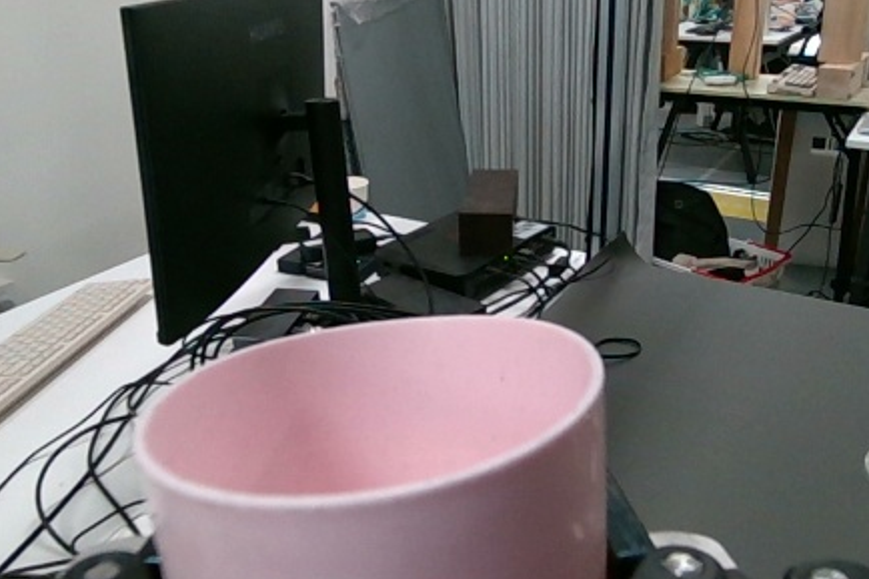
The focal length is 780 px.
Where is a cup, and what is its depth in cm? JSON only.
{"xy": [387, 495], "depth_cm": 8.9}
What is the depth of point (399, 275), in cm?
114.6
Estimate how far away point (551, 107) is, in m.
2.53
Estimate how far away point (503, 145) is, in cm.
266.4
